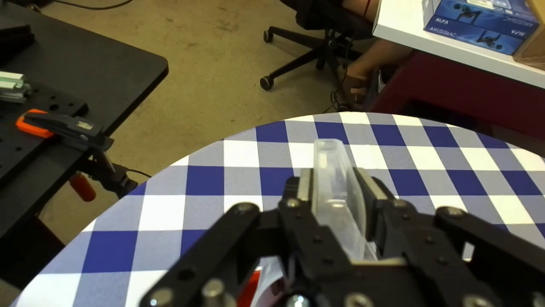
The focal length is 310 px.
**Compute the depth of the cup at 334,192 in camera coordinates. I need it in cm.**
15.4cm

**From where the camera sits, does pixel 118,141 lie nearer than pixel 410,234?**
No

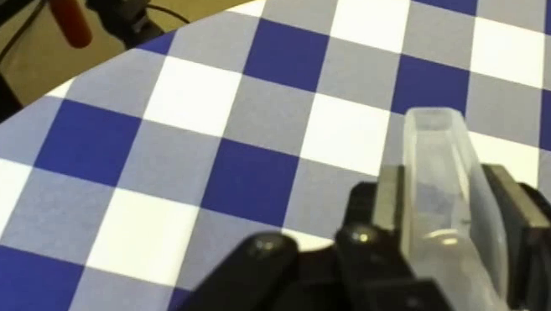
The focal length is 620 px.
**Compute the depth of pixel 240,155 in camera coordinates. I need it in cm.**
33.4cm

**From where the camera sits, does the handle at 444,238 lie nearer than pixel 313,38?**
Yes

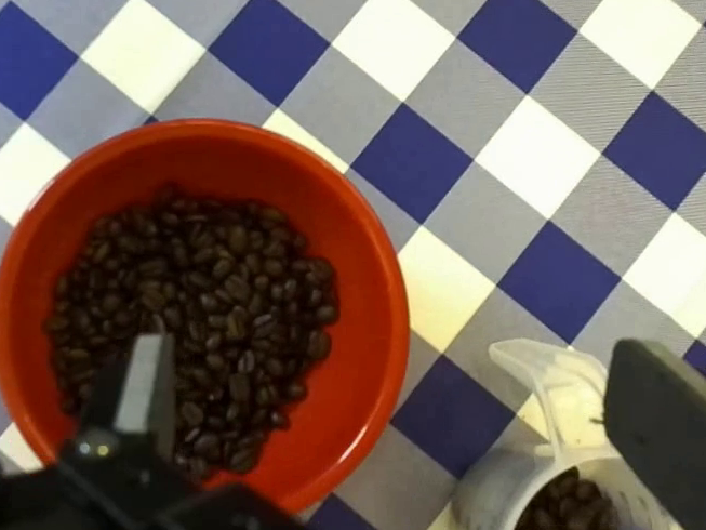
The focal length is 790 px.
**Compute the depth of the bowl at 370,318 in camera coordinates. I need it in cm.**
33.7cm

